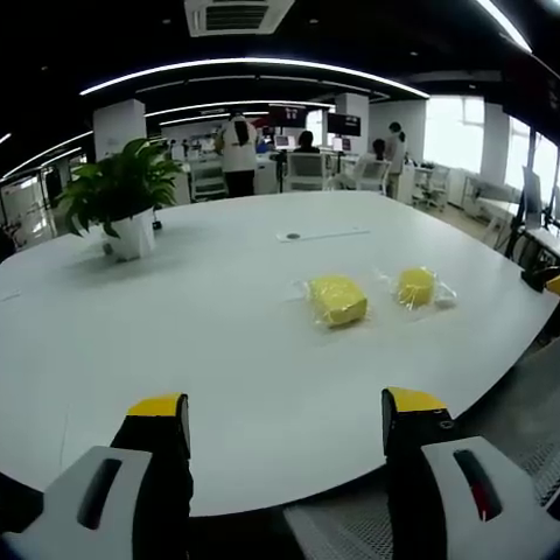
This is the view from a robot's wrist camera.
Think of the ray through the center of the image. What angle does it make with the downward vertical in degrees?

58 degrees

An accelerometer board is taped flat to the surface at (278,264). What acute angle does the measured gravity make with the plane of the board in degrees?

90 degrees

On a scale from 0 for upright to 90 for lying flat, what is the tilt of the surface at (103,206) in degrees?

11 degrees

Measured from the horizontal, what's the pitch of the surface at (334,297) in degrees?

4 degrees

